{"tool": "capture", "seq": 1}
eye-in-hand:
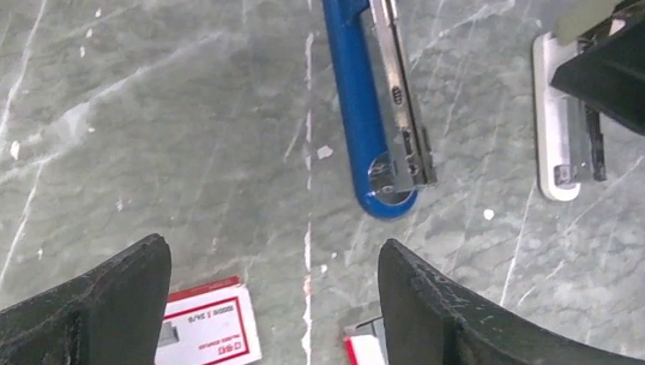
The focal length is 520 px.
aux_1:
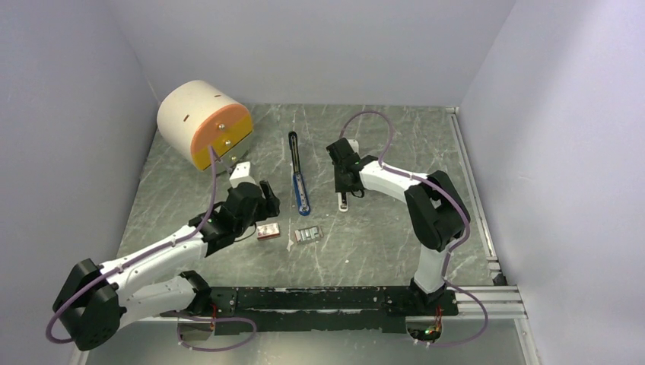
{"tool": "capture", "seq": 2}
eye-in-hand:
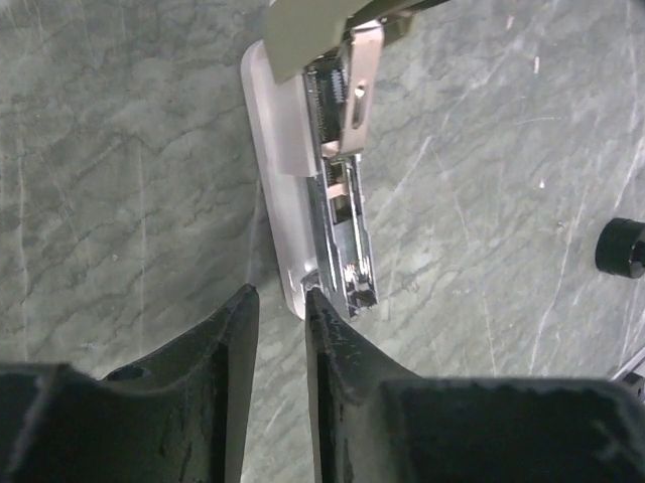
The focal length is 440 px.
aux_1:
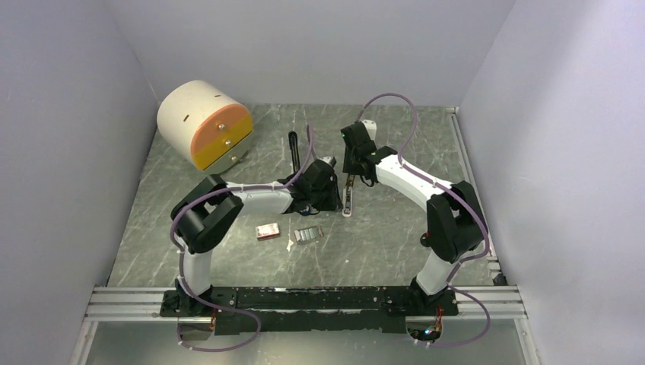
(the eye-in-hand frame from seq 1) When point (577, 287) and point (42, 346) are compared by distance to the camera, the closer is point (42, 346).
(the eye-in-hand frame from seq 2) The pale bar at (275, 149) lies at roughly 15.0 centimetres from the camera.
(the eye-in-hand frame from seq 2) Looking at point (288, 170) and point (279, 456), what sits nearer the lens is point (288, 170).
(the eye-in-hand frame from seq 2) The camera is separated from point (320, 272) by 15.5 centimetres.
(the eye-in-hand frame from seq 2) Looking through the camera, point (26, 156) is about 11.7 centimetres away.
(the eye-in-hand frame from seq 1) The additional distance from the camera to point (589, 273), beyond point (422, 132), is 9.0 centimetres.
